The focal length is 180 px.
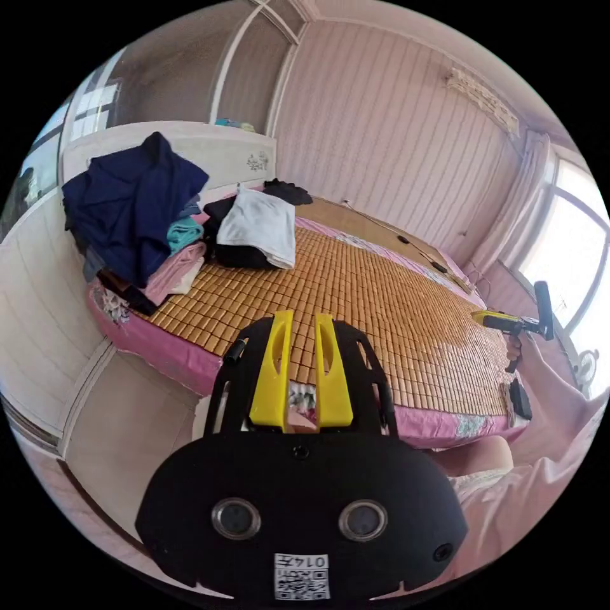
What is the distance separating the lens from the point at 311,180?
1480mm

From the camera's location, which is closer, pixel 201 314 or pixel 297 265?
pixel 201 314

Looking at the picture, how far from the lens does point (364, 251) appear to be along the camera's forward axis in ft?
2.945

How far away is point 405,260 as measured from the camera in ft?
3.311

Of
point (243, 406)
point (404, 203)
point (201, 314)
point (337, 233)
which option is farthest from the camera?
point (404, 203)

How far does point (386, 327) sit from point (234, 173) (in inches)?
51.24

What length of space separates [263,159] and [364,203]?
1.043 m

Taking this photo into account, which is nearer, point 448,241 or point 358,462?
point 358,462

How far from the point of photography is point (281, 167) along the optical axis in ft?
4.663

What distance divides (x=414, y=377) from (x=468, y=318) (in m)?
0.730

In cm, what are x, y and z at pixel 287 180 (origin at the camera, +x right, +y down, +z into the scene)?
(-20.2, -131.7, 151.7)

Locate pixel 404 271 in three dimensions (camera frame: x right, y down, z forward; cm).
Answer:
(53.1, -22.4, 88.5)

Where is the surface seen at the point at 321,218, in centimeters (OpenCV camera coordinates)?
(9.2, -63.6, 112.3)

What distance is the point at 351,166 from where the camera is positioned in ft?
4.299

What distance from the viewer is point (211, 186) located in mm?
802

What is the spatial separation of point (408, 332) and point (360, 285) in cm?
24.1

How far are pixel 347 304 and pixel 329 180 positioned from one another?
5.022 feet

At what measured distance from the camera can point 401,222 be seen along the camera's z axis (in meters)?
1.578

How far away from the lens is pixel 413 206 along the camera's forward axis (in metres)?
1.429

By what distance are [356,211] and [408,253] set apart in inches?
30.59

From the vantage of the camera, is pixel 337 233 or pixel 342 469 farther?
pixel 337 233

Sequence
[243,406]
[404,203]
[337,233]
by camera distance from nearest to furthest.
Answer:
[243,406]
[337,233]
[404,203]

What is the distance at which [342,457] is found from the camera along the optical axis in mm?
44
